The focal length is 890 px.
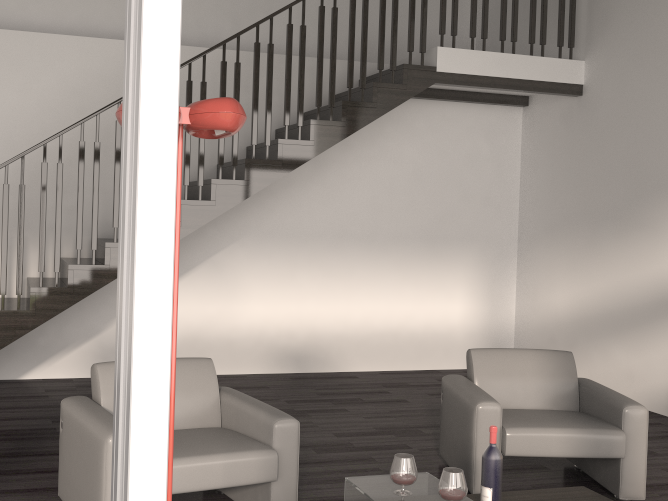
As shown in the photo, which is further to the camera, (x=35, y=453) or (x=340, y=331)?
(x=340, y=331)

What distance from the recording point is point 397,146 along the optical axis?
8.72 metres

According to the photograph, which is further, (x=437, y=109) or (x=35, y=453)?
(x=437, y=109)

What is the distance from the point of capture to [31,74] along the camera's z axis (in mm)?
7463

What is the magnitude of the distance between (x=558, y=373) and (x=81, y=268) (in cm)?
358

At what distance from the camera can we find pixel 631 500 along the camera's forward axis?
495cm

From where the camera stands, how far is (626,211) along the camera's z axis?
7688 mm

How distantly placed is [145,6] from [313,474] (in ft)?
14.0

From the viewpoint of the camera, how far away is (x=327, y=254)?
27.9ft

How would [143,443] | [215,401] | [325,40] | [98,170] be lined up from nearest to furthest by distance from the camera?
1. [143,443]
2. [215,401]
3. [98,170]
4. [325,40]

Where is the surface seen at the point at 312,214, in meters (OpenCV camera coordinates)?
(-0.21, -0.34, 8.44)

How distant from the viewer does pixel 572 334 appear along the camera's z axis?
8.36 m

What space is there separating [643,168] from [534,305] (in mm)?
1985

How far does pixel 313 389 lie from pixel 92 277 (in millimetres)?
2156

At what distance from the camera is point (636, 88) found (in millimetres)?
7587

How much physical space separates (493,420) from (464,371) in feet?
13.9

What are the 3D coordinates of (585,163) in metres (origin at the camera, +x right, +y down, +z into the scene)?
(2.29, -0.80, 8.21)

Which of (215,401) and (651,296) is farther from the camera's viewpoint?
(651,296)

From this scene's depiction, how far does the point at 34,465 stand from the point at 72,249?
295 centimetres

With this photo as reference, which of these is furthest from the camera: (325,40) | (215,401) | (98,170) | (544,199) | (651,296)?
(325,40)

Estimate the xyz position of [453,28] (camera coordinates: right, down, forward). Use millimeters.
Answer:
(1041, -1940, 7772)

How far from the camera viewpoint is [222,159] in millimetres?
7094

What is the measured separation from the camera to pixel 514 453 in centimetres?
472
